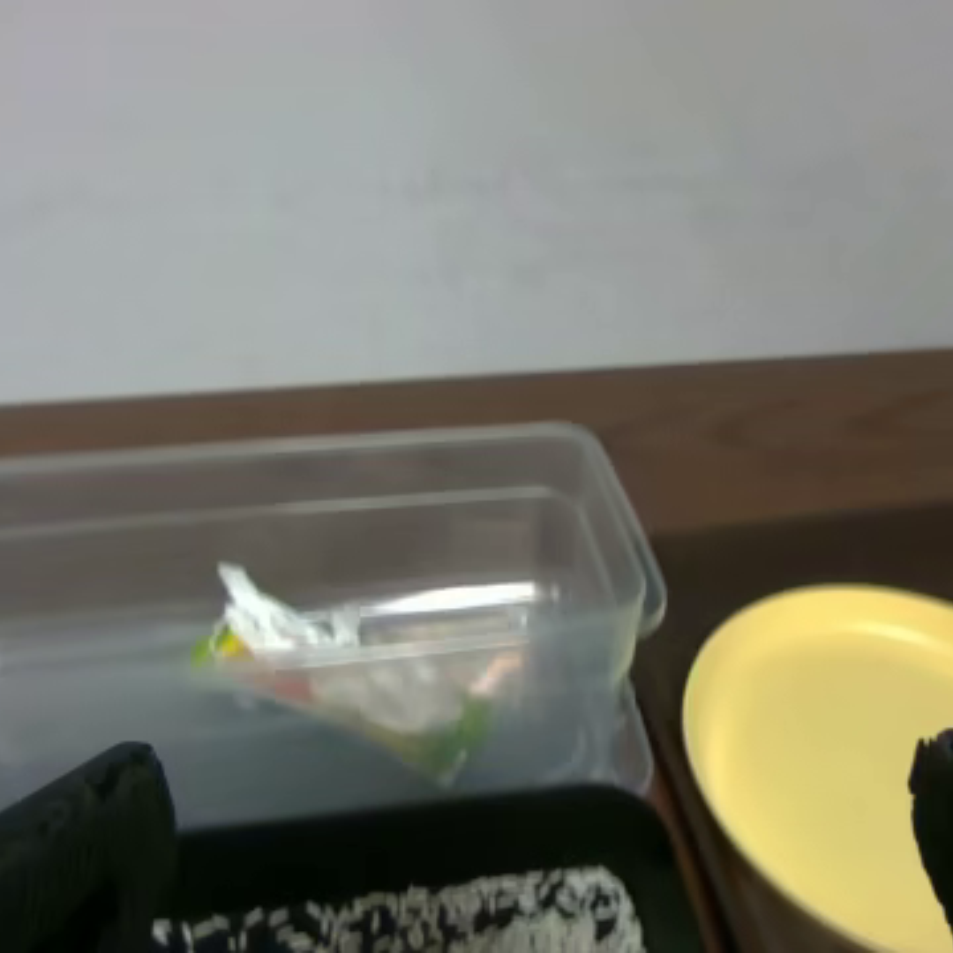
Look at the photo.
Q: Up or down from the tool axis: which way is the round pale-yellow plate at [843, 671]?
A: Go down.
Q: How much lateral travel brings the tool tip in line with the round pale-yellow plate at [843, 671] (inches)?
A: Something like 5.6 in to the right.
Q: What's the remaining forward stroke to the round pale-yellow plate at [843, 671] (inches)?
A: About 9.8 in.
